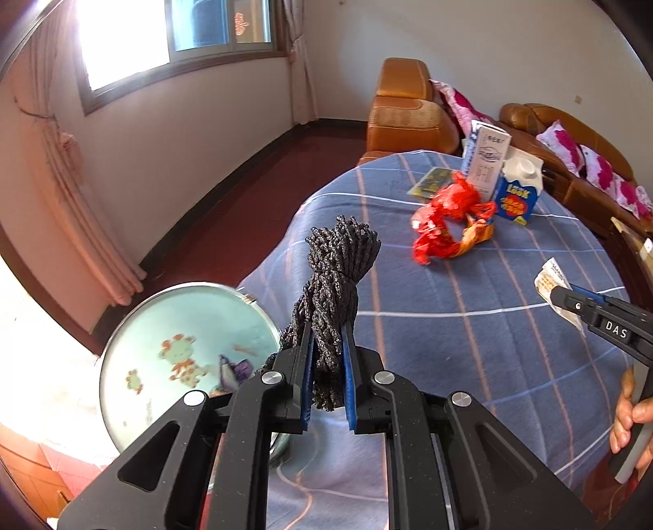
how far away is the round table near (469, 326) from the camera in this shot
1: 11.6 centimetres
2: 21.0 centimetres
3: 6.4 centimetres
2

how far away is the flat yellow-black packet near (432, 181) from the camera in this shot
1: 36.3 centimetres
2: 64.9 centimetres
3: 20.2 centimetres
1

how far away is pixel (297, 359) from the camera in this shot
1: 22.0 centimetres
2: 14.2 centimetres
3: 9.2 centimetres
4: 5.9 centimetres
3

